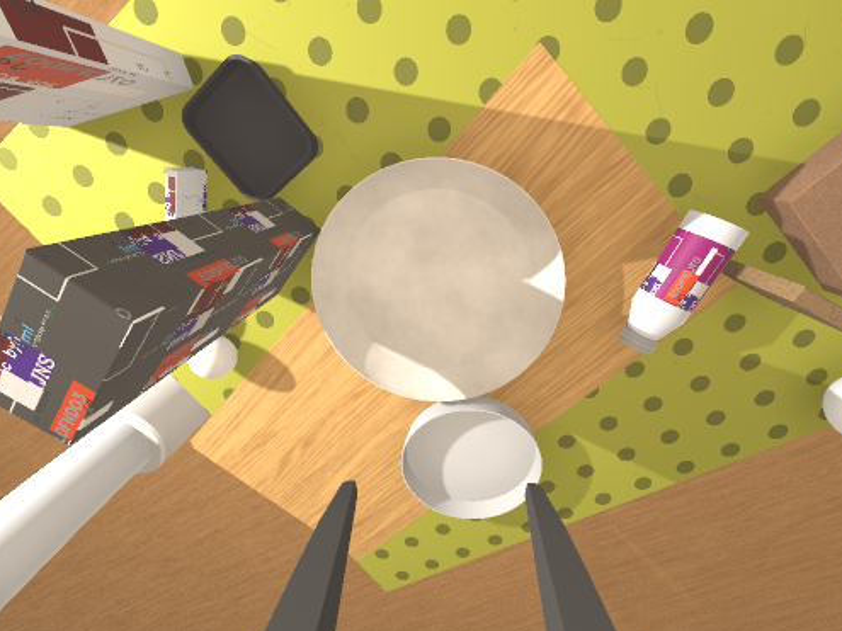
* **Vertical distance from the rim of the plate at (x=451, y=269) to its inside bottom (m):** 0.022
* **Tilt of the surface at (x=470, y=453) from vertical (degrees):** 90
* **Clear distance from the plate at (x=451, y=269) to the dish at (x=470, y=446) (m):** 0.011
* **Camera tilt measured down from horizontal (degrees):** 68
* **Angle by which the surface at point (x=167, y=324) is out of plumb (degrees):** 0
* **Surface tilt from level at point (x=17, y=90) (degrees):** 90
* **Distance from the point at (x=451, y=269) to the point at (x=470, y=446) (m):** 0.198
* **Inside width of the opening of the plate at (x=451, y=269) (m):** 0.217
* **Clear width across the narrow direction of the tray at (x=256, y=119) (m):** 0.070
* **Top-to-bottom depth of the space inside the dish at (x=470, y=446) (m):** 0.022
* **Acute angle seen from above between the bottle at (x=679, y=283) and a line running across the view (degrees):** 69
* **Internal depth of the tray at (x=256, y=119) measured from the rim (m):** 0.013
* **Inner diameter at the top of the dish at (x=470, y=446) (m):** 0.144
